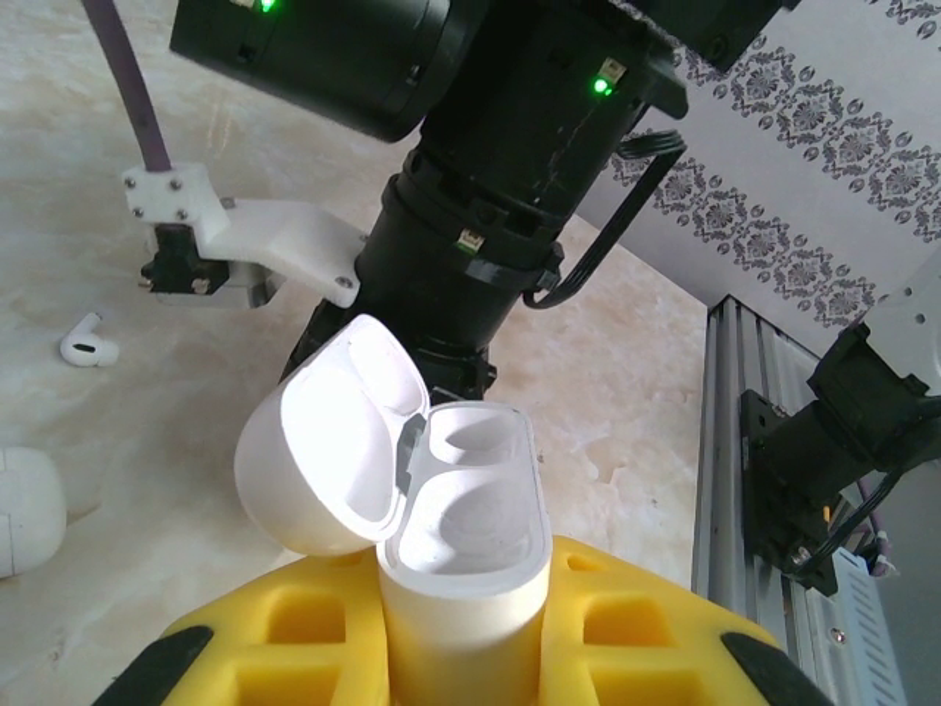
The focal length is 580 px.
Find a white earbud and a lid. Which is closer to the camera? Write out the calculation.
White earbud: at (83, 349), depth ≈ 25.2 cm
Lid: at (325, 447), depth ≈ 6.7 cm
Depths: 6.7 < 25.2
Answer: lid
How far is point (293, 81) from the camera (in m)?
0.13
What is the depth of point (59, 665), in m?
0.18
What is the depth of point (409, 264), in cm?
18.4
